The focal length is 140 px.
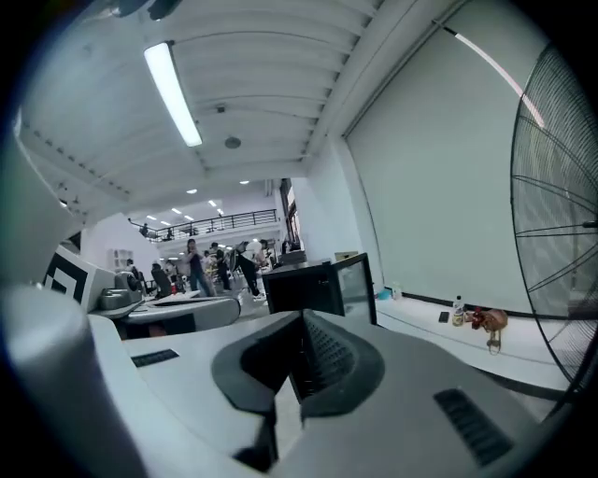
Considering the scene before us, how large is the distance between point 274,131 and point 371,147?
4.936ft

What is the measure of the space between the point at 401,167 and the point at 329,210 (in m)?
1.297

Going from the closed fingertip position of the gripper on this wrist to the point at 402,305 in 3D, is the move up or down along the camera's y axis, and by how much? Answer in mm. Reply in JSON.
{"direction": "down", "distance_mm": 669}

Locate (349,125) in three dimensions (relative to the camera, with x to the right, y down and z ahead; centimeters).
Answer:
(68.3, -162.1, 163.8)

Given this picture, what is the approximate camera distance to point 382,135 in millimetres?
1231

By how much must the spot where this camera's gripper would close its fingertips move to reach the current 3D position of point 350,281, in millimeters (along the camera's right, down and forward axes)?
(290, 189, 671)

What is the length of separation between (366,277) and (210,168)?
10.548ft

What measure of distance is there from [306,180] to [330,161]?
1.094 metres

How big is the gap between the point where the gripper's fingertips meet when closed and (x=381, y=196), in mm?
1749

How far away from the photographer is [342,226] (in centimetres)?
199.8

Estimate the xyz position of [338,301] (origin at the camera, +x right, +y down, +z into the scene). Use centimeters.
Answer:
(18.6, 30.9, 66.9)

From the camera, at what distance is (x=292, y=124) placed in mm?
1859

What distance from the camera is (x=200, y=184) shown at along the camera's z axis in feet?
7.950

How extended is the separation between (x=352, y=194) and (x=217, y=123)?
83.42 inches

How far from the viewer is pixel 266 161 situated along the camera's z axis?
2.742 m

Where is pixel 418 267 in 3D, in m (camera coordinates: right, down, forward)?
(1.143, 0.274, 1.154)

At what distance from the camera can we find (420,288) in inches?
44.48

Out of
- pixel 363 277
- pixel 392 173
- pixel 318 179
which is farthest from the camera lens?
pixel 318 179

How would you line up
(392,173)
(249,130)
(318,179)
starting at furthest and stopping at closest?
(318,179)
(249,130)
(392,173)

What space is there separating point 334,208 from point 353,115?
1.362 metres

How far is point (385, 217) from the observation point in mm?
1482

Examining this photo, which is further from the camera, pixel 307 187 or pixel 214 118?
pixel 307 187

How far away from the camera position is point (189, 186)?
7.705 ft

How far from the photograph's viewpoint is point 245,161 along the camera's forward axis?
251.2 cm

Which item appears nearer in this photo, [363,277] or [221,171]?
[363,277]

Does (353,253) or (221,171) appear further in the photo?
(221,171)

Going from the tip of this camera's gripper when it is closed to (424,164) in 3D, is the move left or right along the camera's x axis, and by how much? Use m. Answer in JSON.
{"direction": "right", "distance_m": 1.067}
